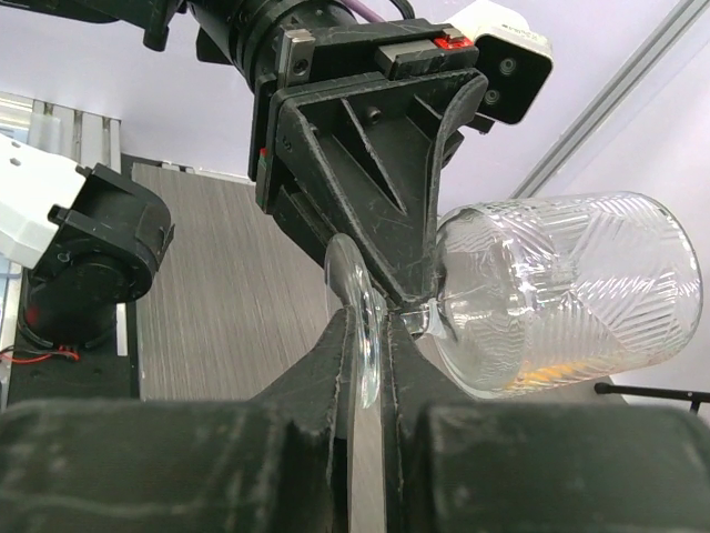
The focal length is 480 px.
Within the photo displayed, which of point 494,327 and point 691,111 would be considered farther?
point 691,111

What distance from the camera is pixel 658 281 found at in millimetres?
145

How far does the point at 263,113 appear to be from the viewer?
0.186 m

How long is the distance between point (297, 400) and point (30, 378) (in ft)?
1.224

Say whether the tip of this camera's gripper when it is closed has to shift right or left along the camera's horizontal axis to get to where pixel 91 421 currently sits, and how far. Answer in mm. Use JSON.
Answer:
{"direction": "left", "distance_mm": 23}

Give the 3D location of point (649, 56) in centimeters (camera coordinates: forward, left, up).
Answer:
(76.5, -48.8, 34.9)

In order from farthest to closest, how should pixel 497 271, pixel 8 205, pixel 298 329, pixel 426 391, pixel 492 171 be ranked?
pixel 492 171
pixel 298 329
pixel 8 205
pixel 497 271
pixel 426 391

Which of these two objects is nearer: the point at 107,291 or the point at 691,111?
the point at 107,291

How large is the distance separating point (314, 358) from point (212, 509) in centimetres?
7.4

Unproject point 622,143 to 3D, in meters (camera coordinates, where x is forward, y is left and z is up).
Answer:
(0.822, -0.474, 0.217)

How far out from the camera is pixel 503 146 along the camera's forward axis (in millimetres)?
854

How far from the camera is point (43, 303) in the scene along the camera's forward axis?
341 millimetres

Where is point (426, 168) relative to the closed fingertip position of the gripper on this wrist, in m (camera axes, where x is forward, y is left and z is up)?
(0.034, -0.023, 0.055)

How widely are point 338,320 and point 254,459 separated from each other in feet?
0.322

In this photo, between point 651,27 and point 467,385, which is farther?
point 651,27

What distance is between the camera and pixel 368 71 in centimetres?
19.4

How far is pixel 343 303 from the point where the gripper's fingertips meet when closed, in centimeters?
1.4

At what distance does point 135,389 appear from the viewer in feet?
1.349

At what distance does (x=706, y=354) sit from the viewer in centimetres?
68.6

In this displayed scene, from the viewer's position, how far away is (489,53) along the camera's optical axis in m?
0.228

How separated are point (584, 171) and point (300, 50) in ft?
2.792

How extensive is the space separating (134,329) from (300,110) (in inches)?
13.66

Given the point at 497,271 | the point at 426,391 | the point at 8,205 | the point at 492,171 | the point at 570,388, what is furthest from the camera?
the point at 492,171

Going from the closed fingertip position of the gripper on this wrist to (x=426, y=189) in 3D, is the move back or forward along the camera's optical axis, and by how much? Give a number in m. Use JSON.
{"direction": "forward", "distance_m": 0.028}

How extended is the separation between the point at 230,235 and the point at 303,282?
103mm

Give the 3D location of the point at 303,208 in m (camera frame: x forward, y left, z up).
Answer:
(0.187, 0.020, 0.023)

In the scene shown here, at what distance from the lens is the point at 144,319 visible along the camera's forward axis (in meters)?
0.452
